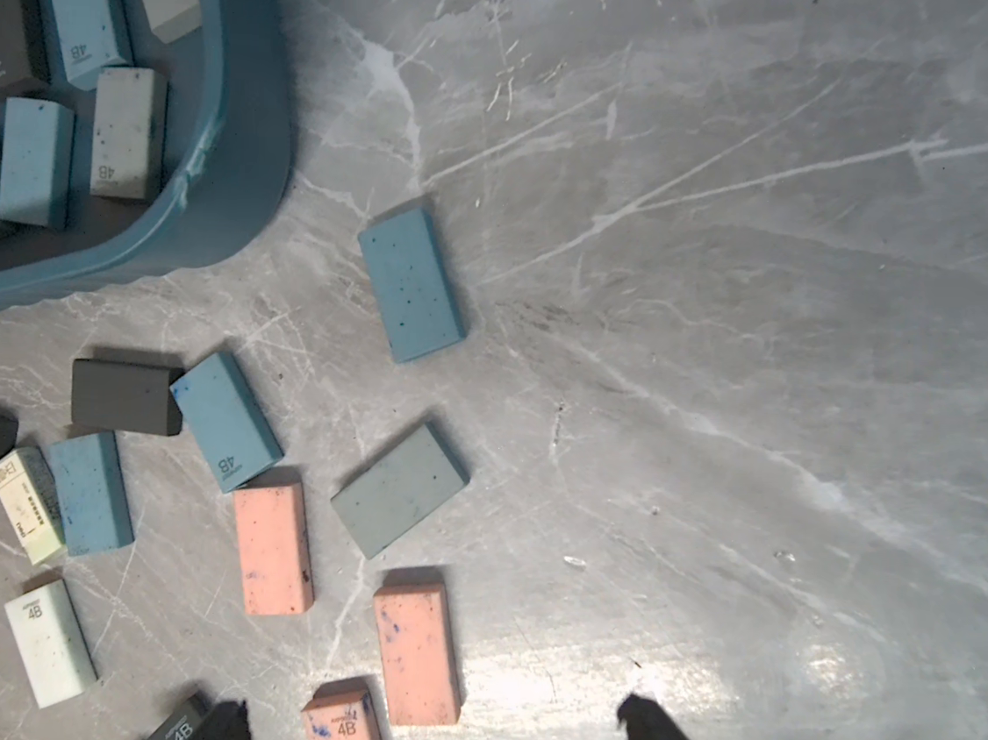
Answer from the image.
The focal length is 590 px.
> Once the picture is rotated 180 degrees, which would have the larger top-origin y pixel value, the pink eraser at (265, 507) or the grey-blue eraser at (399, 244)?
the grey-blue eraser
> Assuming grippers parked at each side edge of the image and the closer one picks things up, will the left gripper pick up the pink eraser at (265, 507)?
yes
